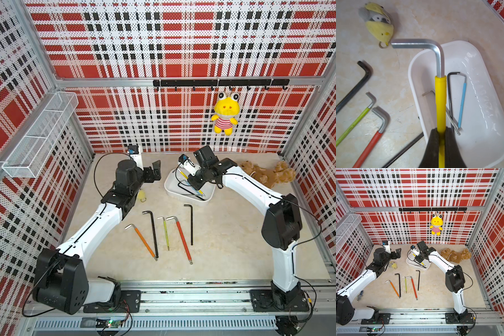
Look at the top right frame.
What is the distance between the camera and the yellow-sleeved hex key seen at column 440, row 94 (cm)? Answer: 7.3 cm
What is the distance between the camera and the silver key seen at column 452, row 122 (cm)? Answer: 23.2 cm
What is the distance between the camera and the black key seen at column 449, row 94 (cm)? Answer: 24.4 cm
